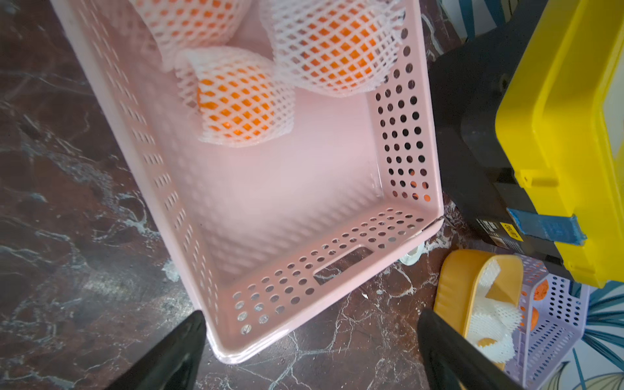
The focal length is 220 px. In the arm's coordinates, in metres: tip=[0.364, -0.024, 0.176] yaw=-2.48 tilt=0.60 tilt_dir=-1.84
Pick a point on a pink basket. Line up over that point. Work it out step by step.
Pink basket: at (284, 218)
Spot straight below the gripper: (240, 229)
Error right in the image ≈ 0.049 m
Error up in the image ≈ 0.006 m
Image right, in the arm's axes = (cos(yaw), sin(yaw)) = (cos(-2.48), sin(-2.48)) = (-0.789, -0.614)
Image up, in the arm's axes = (-sin(yaw), cos(yaw)) = (0.614, -0.789)
Move = error right · image right + error up · image up = 0.049 · (-0.789, -0.614) + 0.006 · (0.614, -0.789) = (-0.035, -0.035) m
Goal = tip + move = (0.364, -0.024) + (-0.035, -0.035) = (0.329, -0.059) m
Distance to move = √((-0.035)² + (-0.035)²) = 0.049 m
Lined up already (within 0.02 m)? 0.049 ≥ 0.02, so no
